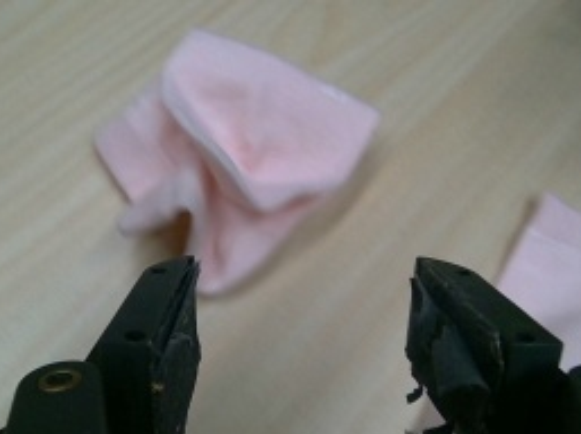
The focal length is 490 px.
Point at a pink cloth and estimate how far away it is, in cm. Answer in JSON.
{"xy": [236, 141], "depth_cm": 18.5}
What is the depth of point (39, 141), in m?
0.194
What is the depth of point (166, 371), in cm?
7.5
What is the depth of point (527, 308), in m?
0.184
